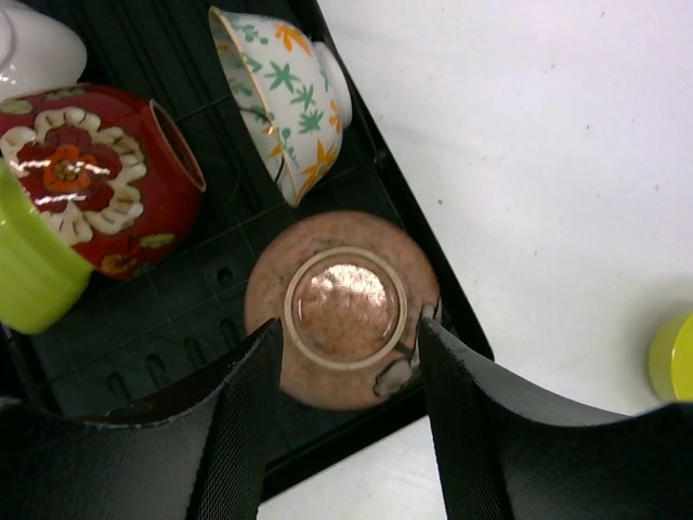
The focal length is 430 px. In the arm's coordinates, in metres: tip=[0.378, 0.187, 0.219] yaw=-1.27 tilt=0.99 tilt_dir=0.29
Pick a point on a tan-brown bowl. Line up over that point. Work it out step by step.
Tan-brown bowl: pixel (347, 304)
Spot straight below the gripper: (350, 317)
Gap right in the picture ≈ -0.002 m
Gap up in the picture ≈ 0.007 m
Picture right, in the arm's axes = (cos(yaw), sin(yaw)) = (cos(-1.27), sin(-1.27)) = (0.296, -0.955)
Picture up, in the arm's axes = (-sin(yaw), cos(yaw)) = (0.955, 0.296)
Move = gap right * picture right + gap up * picture up = -0.002 * (0.296, -0.955) + 0.007 * (0.955, 0.296) = (0.006, 0.004) m
Goal = tip + move = (0.378, 0.187) + (0.006, 0.004) = (0.384, 0.191) m
Length of the move = sqrt(0.006^2 + 0.004^2) = 0.007 m
Already lined up (within 0.02 m)? 0.007 < 0.02, so yes
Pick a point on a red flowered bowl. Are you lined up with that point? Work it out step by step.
Red flowered bowl: pixel (75, 180)
Spot straight below the gripper: (350, 317)
Gap right in the picture ≈ -0.133 m
Gap up in the picture ≈ 0.065 m
Picture right, in the arm's axes = (cos(yaw), sin(yaw)) = (cos(-1.27), sin(-1.27)) = (0.296, -0.955)
Picture up, in the arm's axes = (-sin(yaw), cos(yaw)) = (0.955, 0.296)
Move = gap right * picture right + gap up * picture up = -0.133 * (0.296, -0.955) + 0.065 * (0.955, 0.296) = (0.023, 0.146) m
Goal = tip + move = (0.378, 0.187) + (0.023, 0.146) = (0.401, 0.333) m
Length of the move = sqrt(0.023^2 + 0.146^2) = 0.148 m
Lined up (within 0.02 m)? 0.148 >= 0.02, so no
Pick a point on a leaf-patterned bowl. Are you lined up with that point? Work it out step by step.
Leaf-patterned bowl: pixel (287, 108)
Spot straight below the gripper: (350, 317)
Gap right in the picture ≈ -0.033 m
Gap up in the picture ≈ 0.106 m
Picture right, in the arm's axes = (cos(yaw), sin(yaw)) = (cos(-1.27), sin(-1.27)) = (0.296, -0.955)
Picture up, in the arm's axes = (-sin(yaw), cos(yaw)) = (0.955, 0.296)
Move = gap right * picture right + gap up * picture up = -0.033 * (0.296, -0.955) + 0.106 * (0.955, 0.296) = (0.091, 0.063) m
Goal = tip + move = (0.378, 0.187) + (0.091, 0.063) = (0.469, 0.250) m
Length of the move = sqrt(0.091^2 + 0.063^2) = 0.111 m
Lined up (within 0.02 m)? 0.111 >= 0.02, so no
